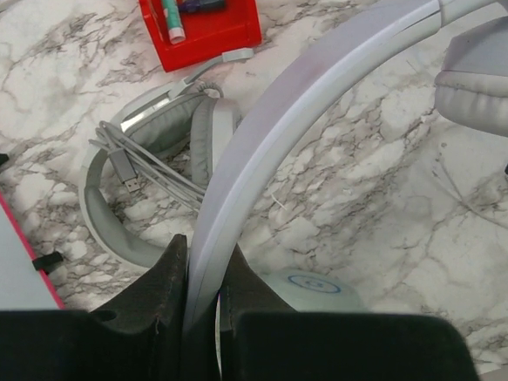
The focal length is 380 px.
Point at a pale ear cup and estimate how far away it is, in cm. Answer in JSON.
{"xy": [199, 143], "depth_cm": 35.6}
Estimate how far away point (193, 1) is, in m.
0.463
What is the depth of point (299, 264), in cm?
42.8
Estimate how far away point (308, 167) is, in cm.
44.1
